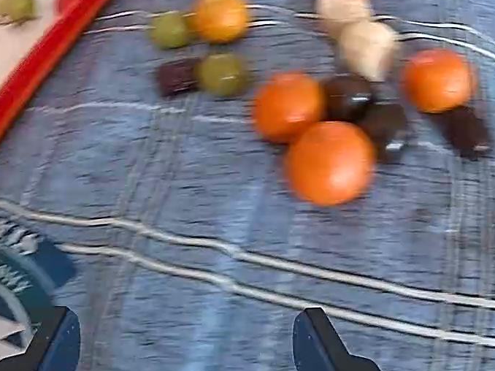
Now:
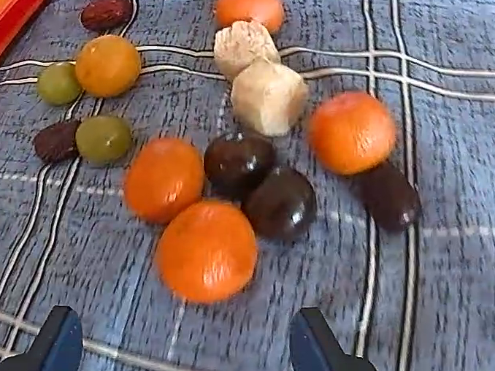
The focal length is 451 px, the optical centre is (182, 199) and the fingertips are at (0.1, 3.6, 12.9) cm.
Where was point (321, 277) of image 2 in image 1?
[417, 192]
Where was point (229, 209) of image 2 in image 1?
[350, 129]
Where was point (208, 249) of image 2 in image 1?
[333, 161]
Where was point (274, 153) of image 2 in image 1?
[374, 94]
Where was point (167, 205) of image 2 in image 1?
[295, 124]
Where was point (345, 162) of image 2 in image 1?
[435, 102]
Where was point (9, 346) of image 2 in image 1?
[130, 252]
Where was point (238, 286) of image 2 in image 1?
[354, 194]
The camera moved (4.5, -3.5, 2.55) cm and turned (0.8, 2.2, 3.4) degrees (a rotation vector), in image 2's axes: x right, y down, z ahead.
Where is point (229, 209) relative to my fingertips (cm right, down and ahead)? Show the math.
Same point in image 1: (350, 129)
Lens distortion: too large to triangulate
Depth by eye ≈ 15.3 cm
Right of the camera = (x - centre x) × depth / focal length = (229 - 182) × 15.3 / 451 = 1.6 cm
Down from the camera = (y - centre y) × depth / focal length = (209 - 199) × 15.3 / 451 = 0.3 cm
Offset = (right, down, depth) - fingertips = (1.6, 0.3, 15.3) - (0.1, 3.6, 12.9) = (1.5, -3.3, 2.4) cm
Between the fingers? no
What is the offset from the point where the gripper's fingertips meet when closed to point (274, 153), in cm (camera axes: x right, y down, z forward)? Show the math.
Same point in image 1: (374, 94)
Lens distortion: too large to triangulate
Depth by eye ≈ 17.0 cm
Right of the camera = (x - centre x) × depth / focal length = (274 - 182) × 17.0 / 451 = 3.5 cm
Down from the camera = (y - centre y) × depth / focal length = (153 - 199) × 17.0 / 451 = -1.7 cm
Offset = (right, down, depth) - fingertips = (3.5, -1.7, 17.0) - (0.1, 3.6, 12.9) = (3.4, -5.3, 4.1) cm
Between the fingers? no
